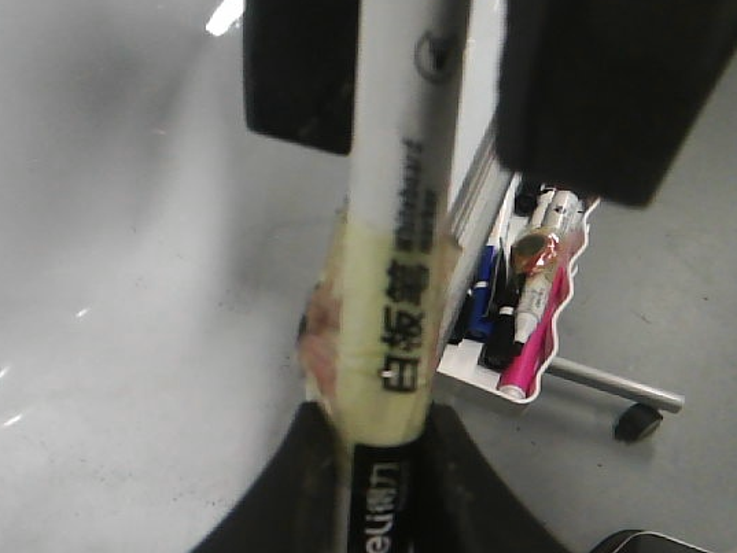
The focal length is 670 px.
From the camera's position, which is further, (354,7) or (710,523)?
(710,523)

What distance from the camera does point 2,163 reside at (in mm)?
149

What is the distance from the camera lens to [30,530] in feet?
0.48

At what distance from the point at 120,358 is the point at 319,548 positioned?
97mm

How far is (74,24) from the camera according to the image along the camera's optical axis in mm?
162

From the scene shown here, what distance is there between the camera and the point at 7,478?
0.14 m

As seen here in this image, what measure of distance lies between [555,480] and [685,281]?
1.483 feet

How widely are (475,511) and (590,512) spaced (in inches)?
40.00

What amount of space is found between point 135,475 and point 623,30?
142 mm

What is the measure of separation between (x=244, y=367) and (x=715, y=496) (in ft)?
3.41

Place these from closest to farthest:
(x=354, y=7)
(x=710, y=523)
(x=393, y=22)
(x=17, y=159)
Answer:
(x=393, y=22) < (x=354, y=7) < (x=17, y=159) < (x=710, y=523)

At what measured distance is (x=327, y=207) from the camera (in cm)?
20.6

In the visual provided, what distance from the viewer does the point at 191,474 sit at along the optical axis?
170mm

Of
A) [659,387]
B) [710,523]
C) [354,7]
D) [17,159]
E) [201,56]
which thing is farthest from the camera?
[659,387]

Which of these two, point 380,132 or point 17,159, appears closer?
point 380,132

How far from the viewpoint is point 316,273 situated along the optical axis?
0.20 m

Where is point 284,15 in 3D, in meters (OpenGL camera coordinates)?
(-0.016, 0.051, -0.131)

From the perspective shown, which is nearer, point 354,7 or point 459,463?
point 459,463

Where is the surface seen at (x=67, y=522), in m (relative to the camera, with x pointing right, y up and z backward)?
(-0.065, -0.053, -0.150)

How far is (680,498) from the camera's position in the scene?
101.0 centimetres

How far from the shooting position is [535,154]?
0.08m

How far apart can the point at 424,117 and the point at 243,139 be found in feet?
0.38

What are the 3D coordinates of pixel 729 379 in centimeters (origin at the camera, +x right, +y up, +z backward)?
(59.1, -16.8, -111.4)
